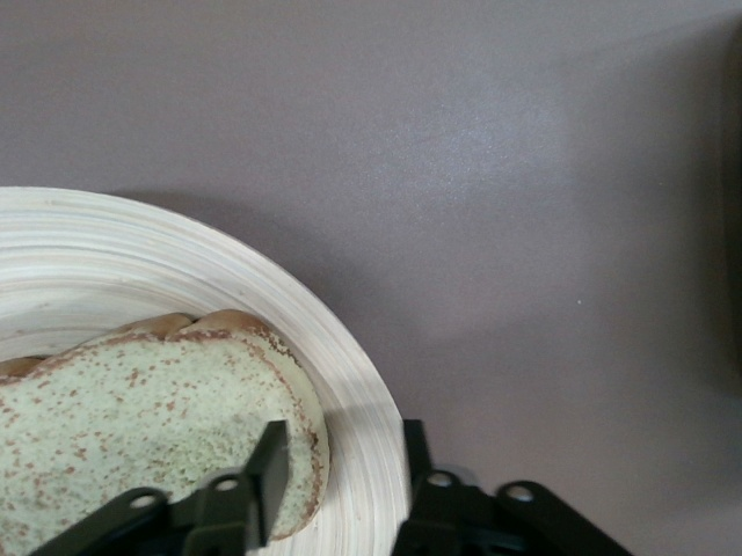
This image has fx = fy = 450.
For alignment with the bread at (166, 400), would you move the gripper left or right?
Left
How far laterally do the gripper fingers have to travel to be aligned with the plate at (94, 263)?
Left by 9.8 centimeters
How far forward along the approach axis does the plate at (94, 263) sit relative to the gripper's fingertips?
1.8 centimeters
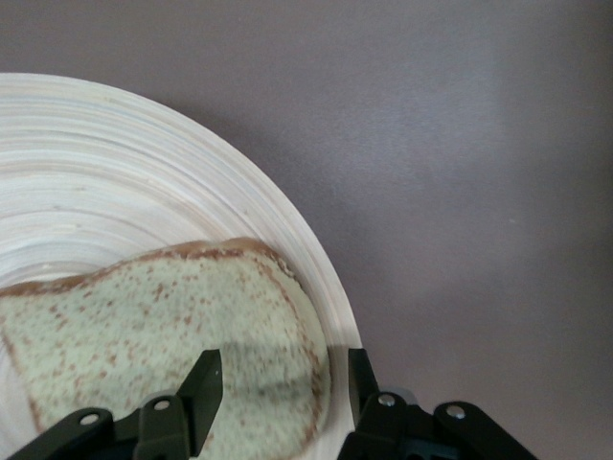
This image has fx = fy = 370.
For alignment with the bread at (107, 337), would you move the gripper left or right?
Left
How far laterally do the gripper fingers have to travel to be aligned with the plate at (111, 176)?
Left by 7.6 centimeters
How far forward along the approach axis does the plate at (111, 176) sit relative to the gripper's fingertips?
0.9 centimeters
